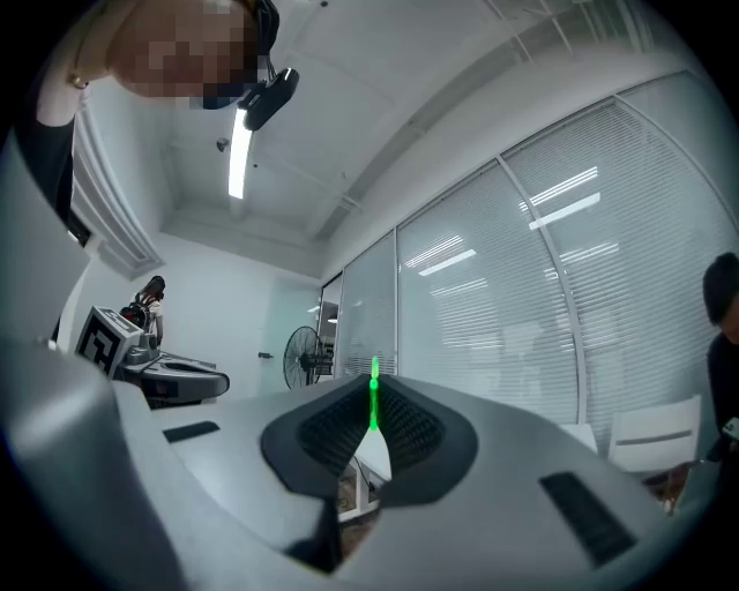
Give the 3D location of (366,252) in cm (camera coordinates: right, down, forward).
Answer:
(-5.6, -46.1, 200.9)

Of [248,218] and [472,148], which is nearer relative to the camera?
[472,148]

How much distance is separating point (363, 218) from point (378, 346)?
1736mm

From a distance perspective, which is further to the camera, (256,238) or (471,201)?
(256,238)

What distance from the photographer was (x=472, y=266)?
0.936 metres

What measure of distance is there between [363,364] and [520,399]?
1.267 metres

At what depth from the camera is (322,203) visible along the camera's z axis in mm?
2608

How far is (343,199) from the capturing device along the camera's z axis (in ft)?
8.113

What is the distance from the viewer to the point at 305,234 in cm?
330.6

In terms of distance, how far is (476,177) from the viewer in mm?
1000

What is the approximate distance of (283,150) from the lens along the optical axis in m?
1.777

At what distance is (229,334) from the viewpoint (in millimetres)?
2126

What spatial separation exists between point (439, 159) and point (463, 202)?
64.3 cm

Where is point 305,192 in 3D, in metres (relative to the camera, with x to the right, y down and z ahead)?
(-1.053, -1.588, 2.472)

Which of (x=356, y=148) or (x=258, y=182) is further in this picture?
(x=258, y=182)

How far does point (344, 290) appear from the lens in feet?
7.418

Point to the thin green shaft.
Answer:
(374, 399)

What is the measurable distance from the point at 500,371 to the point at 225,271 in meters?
3.456
